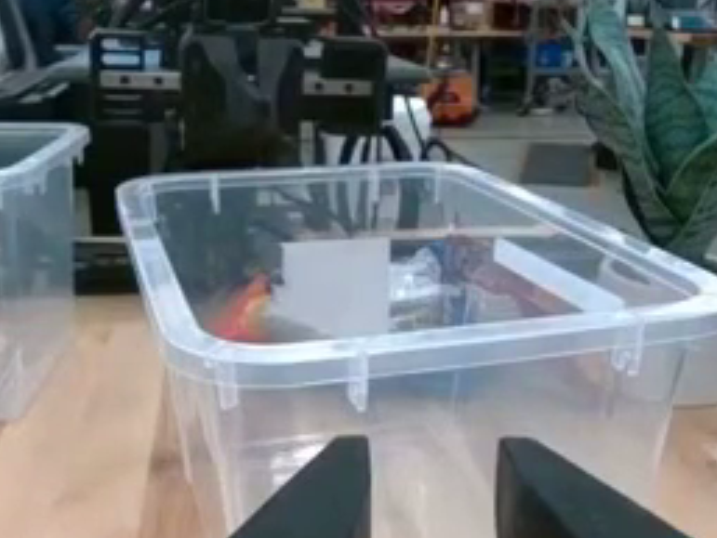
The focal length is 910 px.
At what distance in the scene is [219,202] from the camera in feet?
1.45

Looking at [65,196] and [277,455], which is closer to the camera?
[277,455]

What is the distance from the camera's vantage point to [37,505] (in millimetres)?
441

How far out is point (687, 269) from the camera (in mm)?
322

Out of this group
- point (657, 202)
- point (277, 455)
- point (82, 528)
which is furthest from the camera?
point (657, 202)

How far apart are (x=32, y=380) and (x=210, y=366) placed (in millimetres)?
355

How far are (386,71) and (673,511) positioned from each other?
1.073 ft

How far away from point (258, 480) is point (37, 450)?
281mm

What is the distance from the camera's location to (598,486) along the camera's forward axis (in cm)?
8.9

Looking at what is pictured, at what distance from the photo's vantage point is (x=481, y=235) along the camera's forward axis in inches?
16.96

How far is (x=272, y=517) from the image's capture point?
0.08 metres

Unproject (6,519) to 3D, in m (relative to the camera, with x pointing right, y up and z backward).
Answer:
(-0.170, -0.121, -0.430)

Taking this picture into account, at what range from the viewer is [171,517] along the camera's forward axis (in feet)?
1.43

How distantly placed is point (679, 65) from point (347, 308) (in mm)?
243

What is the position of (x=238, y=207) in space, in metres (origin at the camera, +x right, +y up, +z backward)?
(-0.058, 0.029, -0.446)

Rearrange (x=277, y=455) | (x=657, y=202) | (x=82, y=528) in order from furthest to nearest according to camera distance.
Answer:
1. (x=657, y=202)
2. (x=82, y=528)
3. (x=277, y=455)

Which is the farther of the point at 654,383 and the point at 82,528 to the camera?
the point at 82,528

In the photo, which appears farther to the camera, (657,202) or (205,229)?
(657,202)

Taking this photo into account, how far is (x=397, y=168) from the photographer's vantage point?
46.3 centimetres

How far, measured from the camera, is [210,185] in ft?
1.43

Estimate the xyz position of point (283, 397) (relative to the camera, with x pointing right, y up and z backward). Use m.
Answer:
(-0.021, -0.036, -0.249)

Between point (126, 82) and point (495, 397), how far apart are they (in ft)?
1.23

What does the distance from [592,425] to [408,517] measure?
67 millimetres
